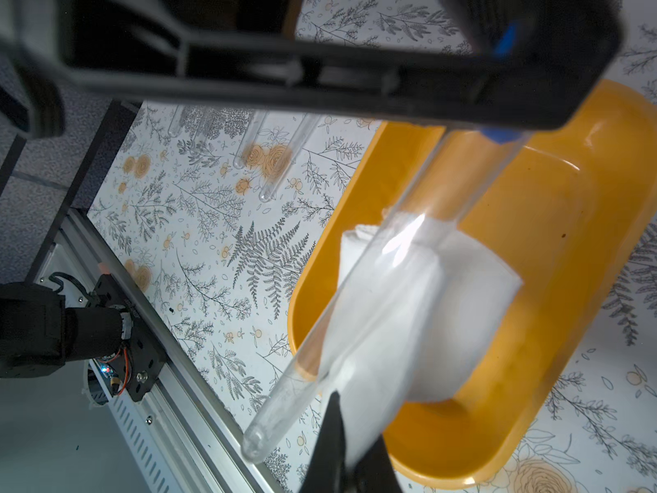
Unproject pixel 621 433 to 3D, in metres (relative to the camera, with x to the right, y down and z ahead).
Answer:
(0.187, 0.111, 0.163)

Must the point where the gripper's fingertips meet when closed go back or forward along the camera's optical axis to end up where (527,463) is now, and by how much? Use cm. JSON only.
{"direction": "forward", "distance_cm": 8.7}

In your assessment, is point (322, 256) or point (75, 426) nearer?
point (322, 256)

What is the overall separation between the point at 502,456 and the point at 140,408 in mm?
416

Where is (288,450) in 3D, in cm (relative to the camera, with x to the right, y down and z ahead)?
(-3.8, 18.3, 26.7)

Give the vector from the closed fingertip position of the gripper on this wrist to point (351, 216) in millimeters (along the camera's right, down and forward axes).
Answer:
(13, -74, 129)

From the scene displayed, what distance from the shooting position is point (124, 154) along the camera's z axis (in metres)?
0.511

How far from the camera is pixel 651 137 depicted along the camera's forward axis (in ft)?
0.440

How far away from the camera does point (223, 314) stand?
1.105 feet

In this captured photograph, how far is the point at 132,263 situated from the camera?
0.439m

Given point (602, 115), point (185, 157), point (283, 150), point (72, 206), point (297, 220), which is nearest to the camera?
point (602, 115)

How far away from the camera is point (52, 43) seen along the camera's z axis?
0.037 meters

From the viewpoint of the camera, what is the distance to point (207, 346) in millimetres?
339

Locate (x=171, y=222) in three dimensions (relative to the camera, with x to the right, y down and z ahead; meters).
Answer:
(-0.225, -0.032, 0.413)

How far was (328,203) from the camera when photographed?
0.970 ft

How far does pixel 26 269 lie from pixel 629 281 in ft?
2.882

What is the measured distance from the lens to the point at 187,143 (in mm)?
431

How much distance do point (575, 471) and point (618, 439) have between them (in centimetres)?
3.3

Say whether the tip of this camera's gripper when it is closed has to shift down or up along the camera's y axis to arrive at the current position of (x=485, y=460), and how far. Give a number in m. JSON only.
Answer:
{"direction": "down", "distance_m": 0.057}

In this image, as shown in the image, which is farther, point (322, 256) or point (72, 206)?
point (72, 206)

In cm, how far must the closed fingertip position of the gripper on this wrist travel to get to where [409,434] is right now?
12.3

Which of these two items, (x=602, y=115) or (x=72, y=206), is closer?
(x=602, y=115)

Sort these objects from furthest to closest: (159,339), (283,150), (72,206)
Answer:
1. (72,206)
2. (159,339)
3. (283,150)

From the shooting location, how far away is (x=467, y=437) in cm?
17.9

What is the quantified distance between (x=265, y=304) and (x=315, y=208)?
11.3 cm

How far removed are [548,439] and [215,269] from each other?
0.354 metres

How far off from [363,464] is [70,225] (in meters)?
0.706
